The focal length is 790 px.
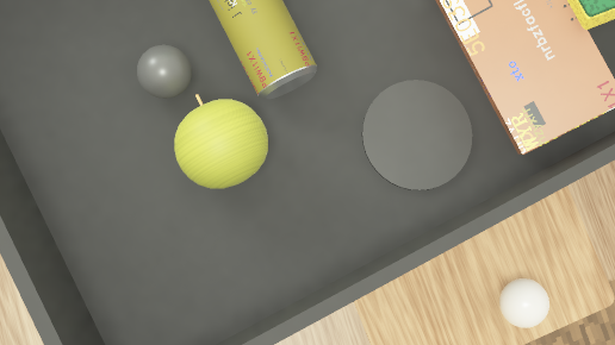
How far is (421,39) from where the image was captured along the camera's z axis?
2.222 ft

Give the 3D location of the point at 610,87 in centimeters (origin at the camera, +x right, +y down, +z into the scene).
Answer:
(23.4, -6.6, 59.8)

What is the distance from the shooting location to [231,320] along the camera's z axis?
0.640m

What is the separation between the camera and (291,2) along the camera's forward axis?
673 millimetres

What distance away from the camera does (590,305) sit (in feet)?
2.178

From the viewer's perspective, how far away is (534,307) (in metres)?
0.620

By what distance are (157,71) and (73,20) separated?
100 mm

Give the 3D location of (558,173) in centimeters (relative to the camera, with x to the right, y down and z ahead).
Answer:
(18.1, 0.1, 56.3)

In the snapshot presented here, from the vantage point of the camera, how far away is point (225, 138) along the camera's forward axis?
0.584 metres

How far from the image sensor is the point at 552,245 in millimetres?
667

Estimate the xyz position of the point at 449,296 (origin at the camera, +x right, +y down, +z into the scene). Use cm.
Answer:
(11.9, 10.4, 65.7)

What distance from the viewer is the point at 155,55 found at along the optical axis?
0.619 meters

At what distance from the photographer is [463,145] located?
0.665m
